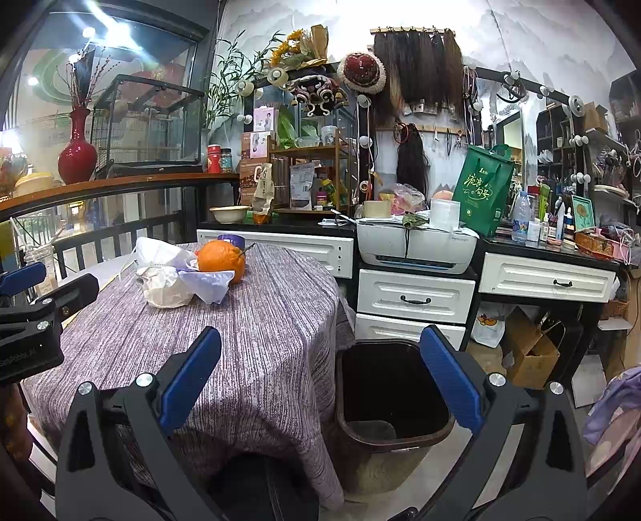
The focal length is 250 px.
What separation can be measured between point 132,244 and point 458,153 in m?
1.985

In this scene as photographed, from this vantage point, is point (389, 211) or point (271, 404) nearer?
point (271, 404)

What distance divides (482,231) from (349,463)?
836mm

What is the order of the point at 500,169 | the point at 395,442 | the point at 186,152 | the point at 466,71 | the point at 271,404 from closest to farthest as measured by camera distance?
the point at 271,404 → the point at 395,442 → the point at 500,169 → the point at 466,71 → the point at 186,152

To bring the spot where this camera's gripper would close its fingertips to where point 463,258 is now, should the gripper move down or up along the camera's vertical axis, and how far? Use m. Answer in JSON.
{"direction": "up", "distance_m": 0.041}

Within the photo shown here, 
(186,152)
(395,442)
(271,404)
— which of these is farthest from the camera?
(186,152)

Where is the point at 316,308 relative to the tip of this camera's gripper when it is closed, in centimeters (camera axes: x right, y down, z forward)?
(-0.9, 3.9, 24.6)

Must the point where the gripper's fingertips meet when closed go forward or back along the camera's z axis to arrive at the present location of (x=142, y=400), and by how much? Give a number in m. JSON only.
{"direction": "back", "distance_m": 0.077}

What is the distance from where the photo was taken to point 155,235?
1.449 meters

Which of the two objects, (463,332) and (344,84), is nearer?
(463,332)

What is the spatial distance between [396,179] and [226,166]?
3.097 feet

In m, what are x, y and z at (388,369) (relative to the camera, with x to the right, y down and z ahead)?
(0.169, 0.279, 0.565)

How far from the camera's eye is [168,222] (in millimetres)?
1526

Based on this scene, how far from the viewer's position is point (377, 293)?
881 mm

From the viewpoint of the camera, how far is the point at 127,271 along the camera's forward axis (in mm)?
511

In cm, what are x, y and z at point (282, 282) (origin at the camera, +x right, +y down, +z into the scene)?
(-7.7, 4.5, 47.9)

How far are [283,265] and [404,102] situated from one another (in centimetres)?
100.6

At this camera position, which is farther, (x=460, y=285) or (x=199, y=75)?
(x=199, y=75)

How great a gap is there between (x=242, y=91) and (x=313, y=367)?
5.056ft

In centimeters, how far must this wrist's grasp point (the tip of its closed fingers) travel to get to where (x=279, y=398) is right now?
15.8

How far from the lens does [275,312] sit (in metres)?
0.360

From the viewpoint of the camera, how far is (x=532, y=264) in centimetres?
64.4

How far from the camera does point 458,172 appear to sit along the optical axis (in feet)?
3.347

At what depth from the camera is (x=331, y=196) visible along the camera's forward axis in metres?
1.155

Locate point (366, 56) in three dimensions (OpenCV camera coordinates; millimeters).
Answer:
(197, -896, 803)

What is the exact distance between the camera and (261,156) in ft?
3.897

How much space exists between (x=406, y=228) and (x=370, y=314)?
36.3 cm
